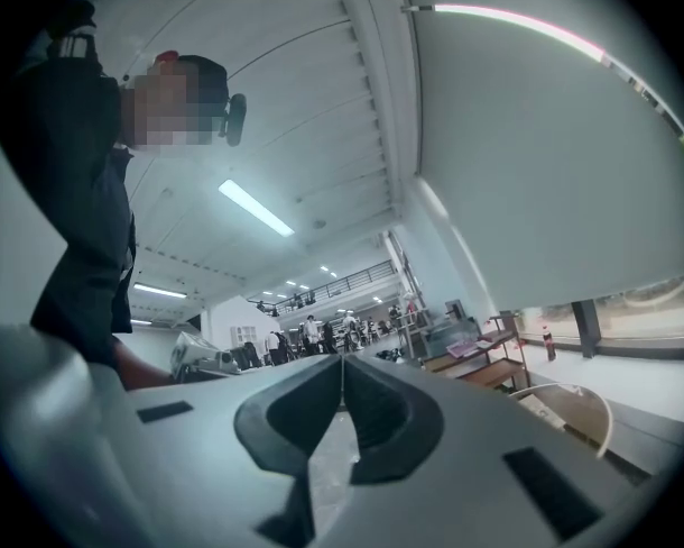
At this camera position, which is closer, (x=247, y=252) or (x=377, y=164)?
(x=377, y=164)

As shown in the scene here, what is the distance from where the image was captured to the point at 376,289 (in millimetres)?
4506

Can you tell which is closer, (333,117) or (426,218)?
(333,117)

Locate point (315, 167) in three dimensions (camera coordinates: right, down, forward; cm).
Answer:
(-30.9, -122.7, 176.7)

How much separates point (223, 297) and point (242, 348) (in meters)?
1.401

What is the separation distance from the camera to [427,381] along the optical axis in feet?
0.224

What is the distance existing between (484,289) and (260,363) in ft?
14.673

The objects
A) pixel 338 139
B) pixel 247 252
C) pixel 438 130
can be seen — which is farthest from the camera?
pixel 247 252

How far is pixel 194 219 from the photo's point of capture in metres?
1.776

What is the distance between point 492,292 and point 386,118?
6.216ft

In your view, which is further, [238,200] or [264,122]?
[238,200]

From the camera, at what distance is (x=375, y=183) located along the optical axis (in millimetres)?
2250

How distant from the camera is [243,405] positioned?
54mm

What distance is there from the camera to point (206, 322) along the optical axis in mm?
3844

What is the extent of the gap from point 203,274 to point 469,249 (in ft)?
14.285

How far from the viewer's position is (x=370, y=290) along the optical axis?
4537mm

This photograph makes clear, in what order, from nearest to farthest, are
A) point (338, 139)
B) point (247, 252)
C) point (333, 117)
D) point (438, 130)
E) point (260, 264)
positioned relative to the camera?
point (438, 130)
point (333, 117)
point (338, 139)
point (247, 252)
point (260, 264)

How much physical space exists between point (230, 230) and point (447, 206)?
2.844m

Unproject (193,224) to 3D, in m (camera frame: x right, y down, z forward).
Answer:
(-2.012, -0.668, 1.829)

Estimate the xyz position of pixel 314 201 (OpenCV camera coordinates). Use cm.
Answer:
(-38.8, -101.6, 226.2)

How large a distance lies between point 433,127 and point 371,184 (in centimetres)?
124.3

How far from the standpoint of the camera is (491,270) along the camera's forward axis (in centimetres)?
117.3

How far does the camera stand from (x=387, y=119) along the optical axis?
1232 millimetres
